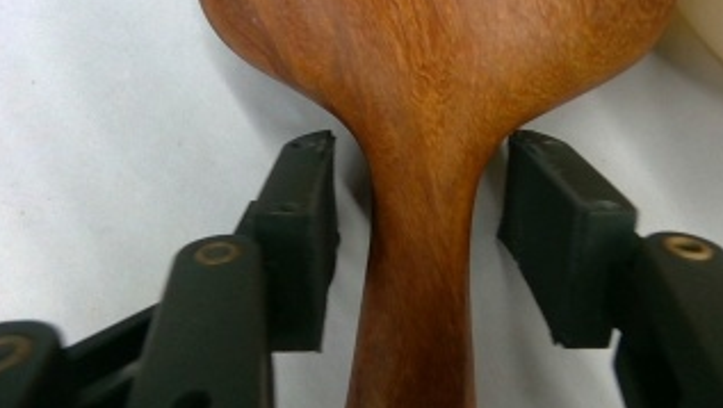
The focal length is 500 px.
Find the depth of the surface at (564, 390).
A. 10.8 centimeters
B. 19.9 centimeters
A.

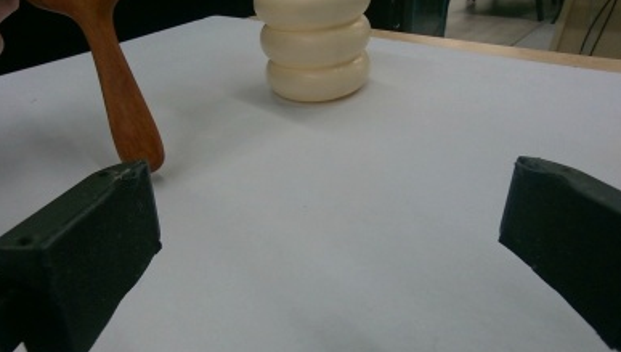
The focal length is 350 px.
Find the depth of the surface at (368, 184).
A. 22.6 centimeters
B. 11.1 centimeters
A.

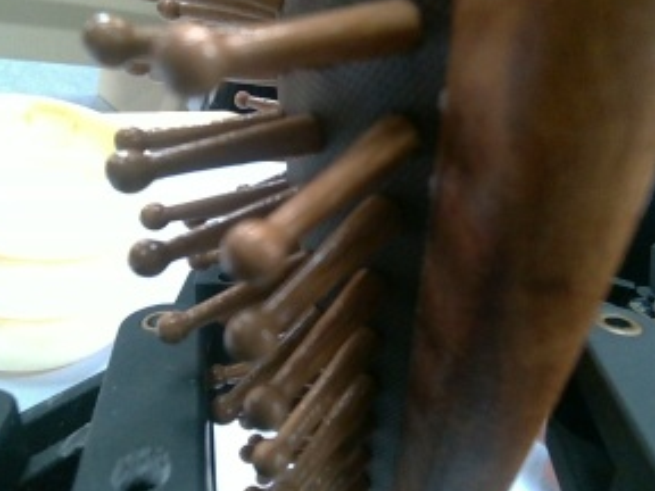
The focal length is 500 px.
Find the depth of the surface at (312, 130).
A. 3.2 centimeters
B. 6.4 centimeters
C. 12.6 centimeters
B.

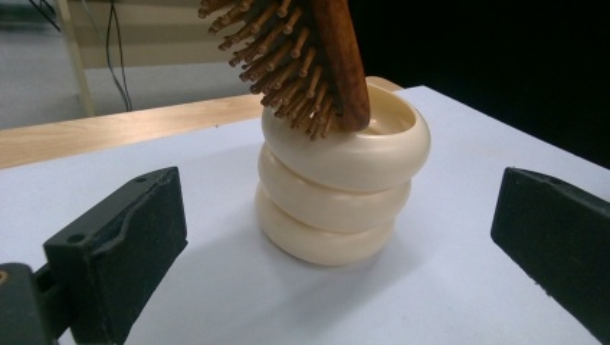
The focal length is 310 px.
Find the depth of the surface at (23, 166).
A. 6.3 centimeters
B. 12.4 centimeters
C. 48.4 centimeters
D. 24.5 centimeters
D.

